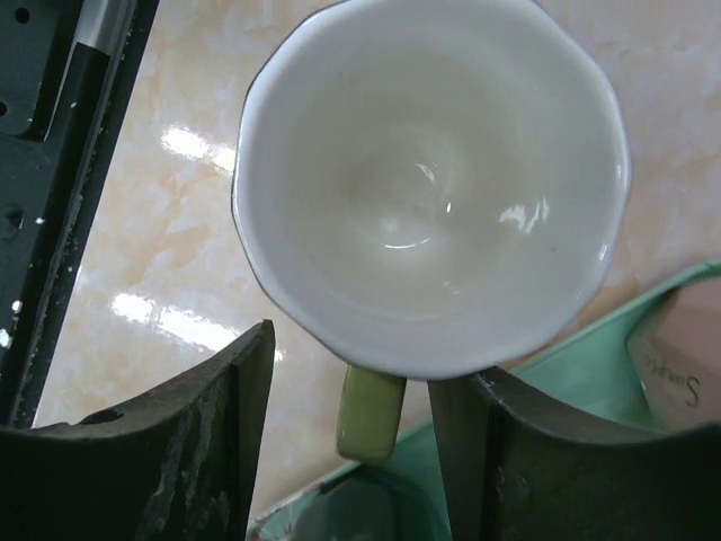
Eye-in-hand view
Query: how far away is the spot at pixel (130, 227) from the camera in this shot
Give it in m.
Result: Roughly 0.208 meters.
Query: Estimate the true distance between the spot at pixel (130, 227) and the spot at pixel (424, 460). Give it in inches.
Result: Roughly 7.2 inches.
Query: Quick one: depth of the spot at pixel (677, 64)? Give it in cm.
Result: Roughly 19.0 centimeters.
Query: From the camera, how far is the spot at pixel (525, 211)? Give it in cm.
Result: Roughly 10.1 centimeters.
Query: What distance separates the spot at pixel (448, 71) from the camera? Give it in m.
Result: Roughly 0.095 meters.
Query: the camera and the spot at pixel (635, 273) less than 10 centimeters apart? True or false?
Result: False.
